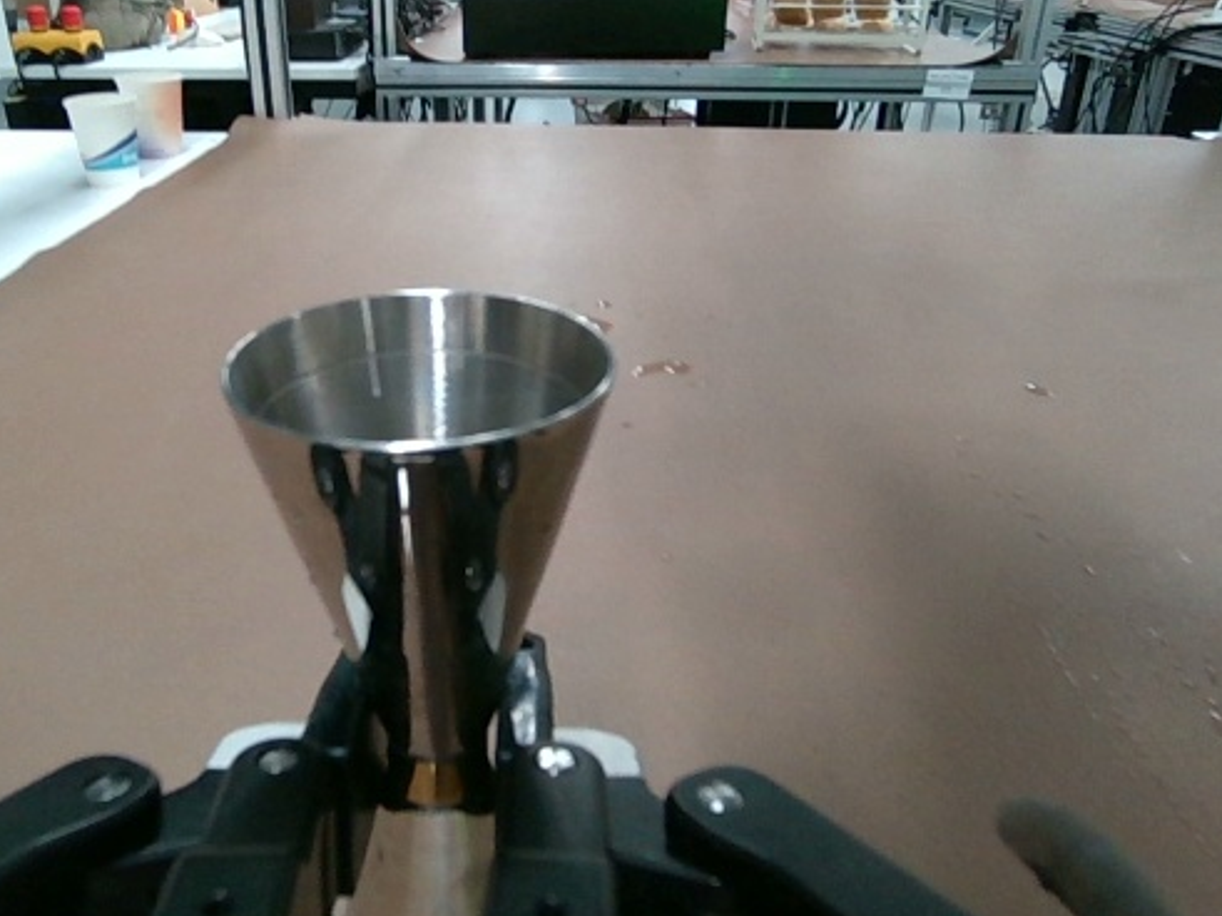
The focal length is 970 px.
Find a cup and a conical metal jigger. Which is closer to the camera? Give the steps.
Cup: at (100, 113), depth ~ 96.1 cm
Conical metal jigger: at (414, 421), depth ~ 13.3 cm
Comparison: 13.3 < 96.1
Closer: conical metal jigger
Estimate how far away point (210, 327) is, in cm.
61.3
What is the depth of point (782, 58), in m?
1.792
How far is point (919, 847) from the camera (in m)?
0.267
